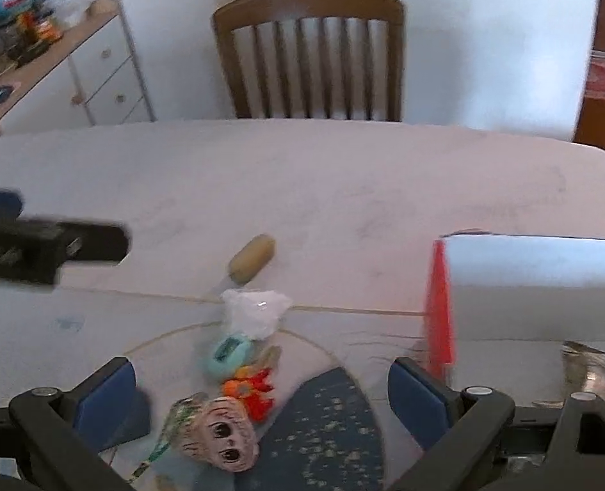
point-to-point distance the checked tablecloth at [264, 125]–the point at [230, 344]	no checked tablecloth in this image
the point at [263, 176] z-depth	54 centimeters
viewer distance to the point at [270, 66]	115 centimeters
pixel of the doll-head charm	[225, 431]
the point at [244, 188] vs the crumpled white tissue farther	the point at [244, 188]
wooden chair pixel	[308, 55]
